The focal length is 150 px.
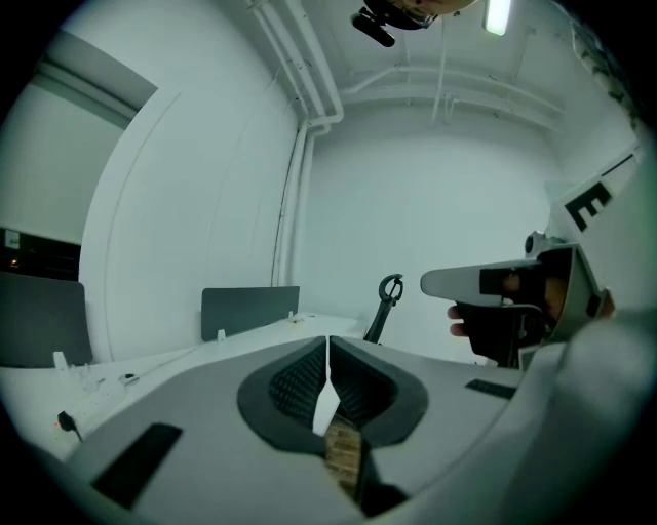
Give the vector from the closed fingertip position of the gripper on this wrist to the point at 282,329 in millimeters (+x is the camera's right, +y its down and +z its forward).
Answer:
(-275, 354, 760)

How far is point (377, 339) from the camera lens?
674mm

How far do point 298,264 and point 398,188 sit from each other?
1180 mm

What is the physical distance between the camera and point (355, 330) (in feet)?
3.221

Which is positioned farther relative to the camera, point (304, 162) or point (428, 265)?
point (304, 162)

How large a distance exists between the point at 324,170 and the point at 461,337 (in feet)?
6.930

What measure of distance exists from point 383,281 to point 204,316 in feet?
2.749

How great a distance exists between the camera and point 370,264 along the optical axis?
1.311 meters

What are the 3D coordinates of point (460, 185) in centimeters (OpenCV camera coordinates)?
(129.9, -75.4, 114.5)

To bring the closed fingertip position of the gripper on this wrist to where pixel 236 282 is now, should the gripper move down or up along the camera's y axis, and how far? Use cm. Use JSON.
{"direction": "down", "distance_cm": 6.7}

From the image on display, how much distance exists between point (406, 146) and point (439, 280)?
192.5 centimetres

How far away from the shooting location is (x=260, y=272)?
1021 mm

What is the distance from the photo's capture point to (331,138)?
160.5 centimetres

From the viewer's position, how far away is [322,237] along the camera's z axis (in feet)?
4.693

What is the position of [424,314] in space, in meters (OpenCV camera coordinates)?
(0.814, 0.439, 1.140)

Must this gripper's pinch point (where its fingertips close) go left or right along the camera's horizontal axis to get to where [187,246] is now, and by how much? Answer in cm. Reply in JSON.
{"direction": "left", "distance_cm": 62.4}

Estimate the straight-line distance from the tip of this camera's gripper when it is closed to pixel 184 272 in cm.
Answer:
76.0

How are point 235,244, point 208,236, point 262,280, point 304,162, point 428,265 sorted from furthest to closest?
point 304,162 → point 428,265 → point 262,280 → point 235,244 → point 208,236

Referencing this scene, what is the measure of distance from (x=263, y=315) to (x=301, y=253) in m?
0.720

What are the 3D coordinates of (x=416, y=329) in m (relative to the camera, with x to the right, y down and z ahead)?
(0.749, 0.571, 1.142)

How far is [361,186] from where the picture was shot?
1.413 metres

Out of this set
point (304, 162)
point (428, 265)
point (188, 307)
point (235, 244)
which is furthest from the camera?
point (304, 162)

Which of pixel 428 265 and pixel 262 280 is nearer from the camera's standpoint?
pixel 262 280

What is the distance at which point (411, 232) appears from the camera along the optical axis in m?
1.250

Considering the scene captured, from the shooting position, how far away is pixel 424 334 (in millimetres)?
1120

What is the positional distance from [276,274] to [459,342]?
65.16 inches
